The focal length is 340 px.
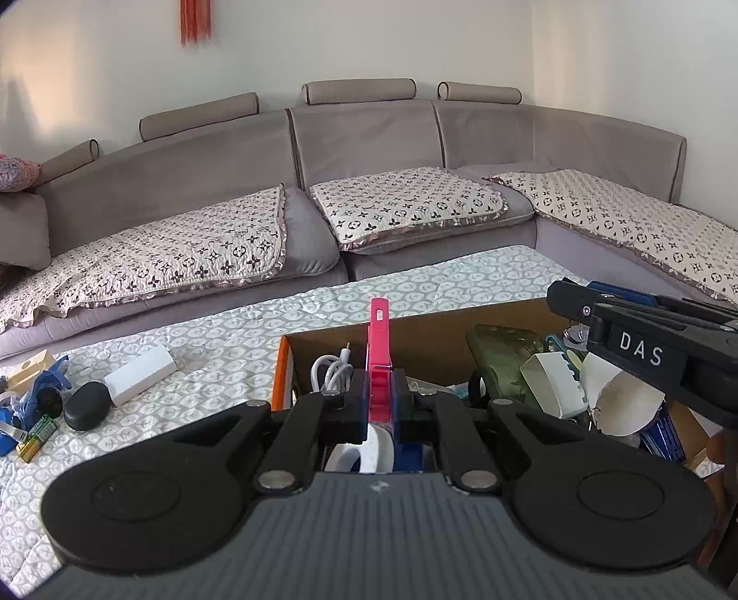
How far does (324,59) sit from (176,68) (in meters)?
0.62

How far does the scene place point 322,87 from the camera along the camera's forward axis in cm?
119.4

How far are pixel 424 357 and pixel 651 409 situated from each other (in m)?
0.16

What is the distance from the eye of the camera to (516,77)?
1524mm

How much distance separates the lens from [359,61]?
1.24 meters

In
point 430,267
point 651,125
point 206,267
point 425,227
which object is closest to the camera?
point 430,267

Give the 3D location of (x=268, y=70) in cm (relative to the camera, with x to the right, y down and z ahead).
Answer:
(-45.6, -90.8, 112.1)

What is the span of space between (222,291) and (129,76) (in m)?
1.10

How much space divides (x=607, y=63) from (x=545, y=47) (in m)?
0.43

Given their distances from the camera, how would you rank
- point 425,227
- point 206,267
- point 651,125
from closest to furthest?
point 206,267
point 425,227
point 651,125

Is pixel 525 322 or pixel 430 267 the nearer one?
pixel 525 322

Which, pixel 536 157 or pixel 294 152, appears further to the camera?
pixel 536 157

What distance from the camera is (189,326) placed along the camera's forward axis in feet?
1.26

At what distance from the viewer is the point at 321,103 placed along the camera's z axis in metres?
1.23

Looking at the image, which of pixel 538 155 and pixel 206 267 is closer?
pixel 206 267

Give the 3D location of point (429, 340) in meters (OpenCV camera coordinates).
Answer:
(0.033, 0.031, 0.236)

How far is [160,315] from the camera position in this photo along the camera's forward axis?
669mm

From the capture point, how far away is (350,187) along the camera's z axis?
1112 mm

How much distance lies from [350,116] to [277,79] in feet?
1.14

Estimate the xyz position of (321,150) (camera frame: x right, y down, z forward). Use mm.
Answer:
(-239, -579, 1279)

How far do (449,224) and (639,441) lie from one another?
755 millimetres

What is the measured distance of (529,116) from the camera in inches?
60.75

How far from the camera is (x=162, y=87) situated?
0.97 m
